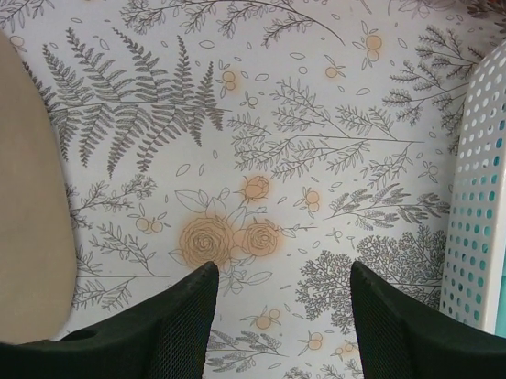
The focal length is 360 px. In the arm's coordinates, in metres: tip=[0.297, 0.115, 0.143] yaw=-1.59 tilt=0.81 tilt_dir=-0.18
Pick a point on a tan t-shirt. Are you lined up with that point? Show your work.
Tan t-shirt: at (34, 260)
Going straight down, the gripper lands at: (256, 236)
Gap right in the picture: about -0.146 m
Gap up in the picture: about -0.011 m
Picture right, in the arm's axes = (cos(yaw), sin(yaw)) = (cos(-1.59), sin(-1.59)) = (-0.019, -1.000)
Picture up, in the arm's axes = (-sin(yaw), cos(yaw)) = (1.000, -0.019)
Move = gap right * picture right + gap up * picture up = -0.146 * (-0.019, -1.000) + (-0.011) * (1.000, -0.019) = (-0.008, 0.146) m
New position = tip + move = (0.297, 0.115) + (-0.008, 0.146) = (0.289, 0.261) m
Length of the move = sqrt((-0.008)^2 + 0.146^2) = 0.146 m
Lined up (within 0.02 m)? 0.146 >= 0.02, so no
